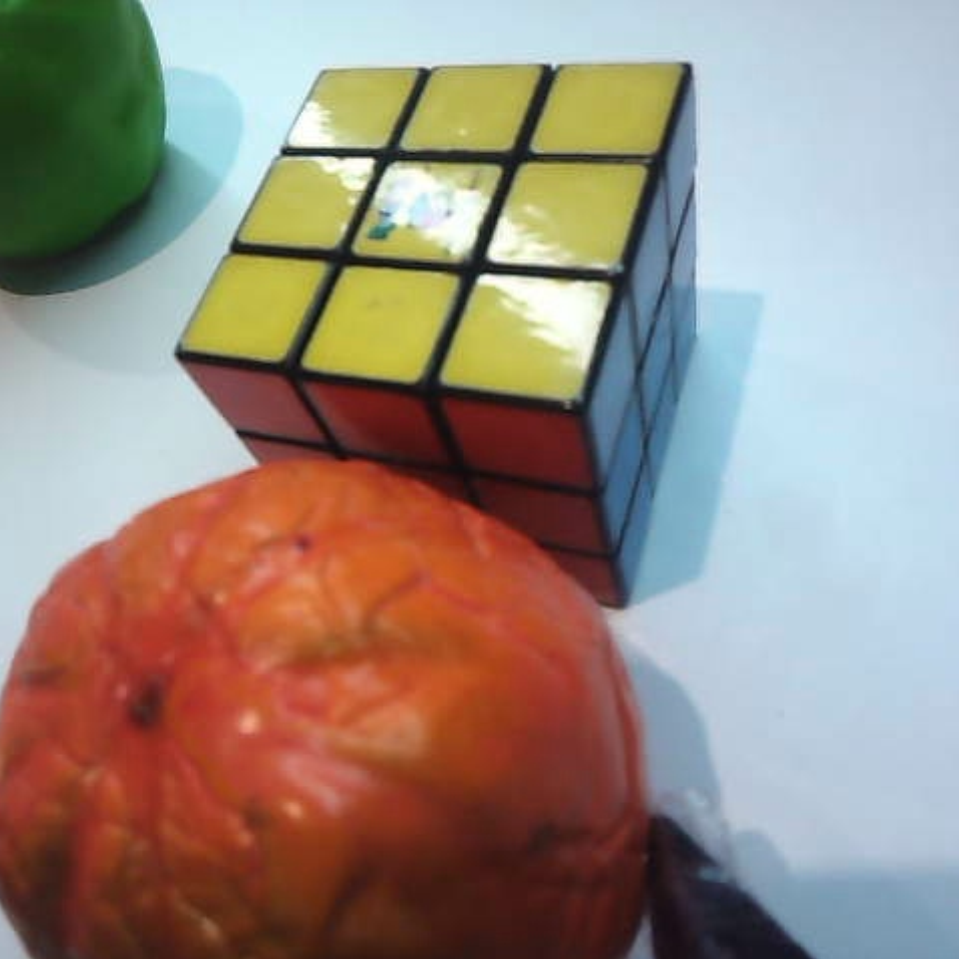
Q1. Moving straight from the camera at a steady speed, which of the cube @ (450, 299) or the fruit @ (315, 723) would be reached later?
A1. The cube

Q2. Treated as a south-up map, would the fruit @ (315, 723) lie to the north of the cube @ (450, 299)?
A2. Yes

